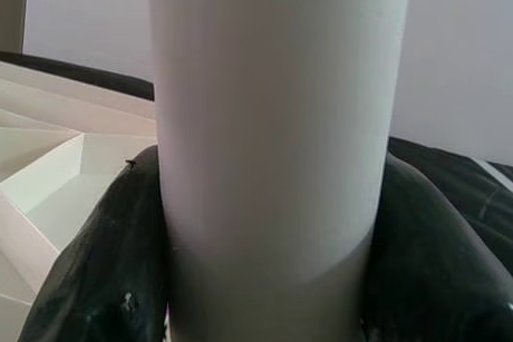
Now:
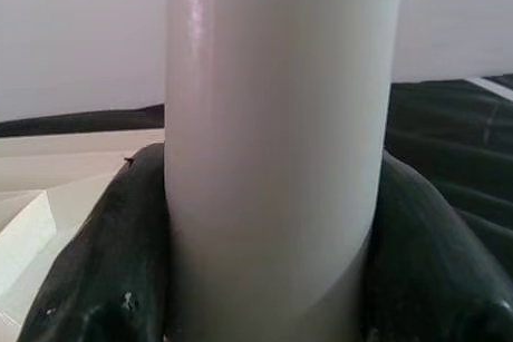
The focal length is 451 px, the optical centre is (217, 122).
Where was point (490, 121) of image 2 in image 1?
[488, 201]
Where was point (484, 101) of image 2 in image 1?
[486, 182]
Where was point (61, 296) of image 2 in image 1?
on the gripper
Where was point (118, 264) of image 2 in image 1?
on the gripper
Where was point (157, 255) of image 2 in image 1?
on the gripper
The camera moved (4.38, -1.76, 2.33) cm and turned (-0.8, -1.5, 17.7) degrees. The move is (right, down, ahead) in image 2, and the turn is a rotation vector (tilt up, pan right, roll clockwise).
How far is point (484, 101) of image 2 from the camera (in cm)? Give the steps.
Same point in image 1: (486, 182)
Lens distortion: small
With the camera's turn undone = (486, 182) rotated by (0.8, 1.5, -17.7) degrees = (507, 89)
Disparity in x = 507 - 484 = 23 px
Pixels from centre = 507 - 217 = 290 px
Depth = (focal length * move right - pixels from centre * move ahead) / disparity = (451 * 4.38 - 290 * 2.33) / 23 = (1975.38 - 675.7) / 23 = 1299.68 / 23 = 56.5 cm
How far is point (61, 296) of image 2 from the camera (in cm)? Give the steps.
Same point in image 1: it moves with the camera, so can't triangulate
Depth by eye ~ 5.8 cm
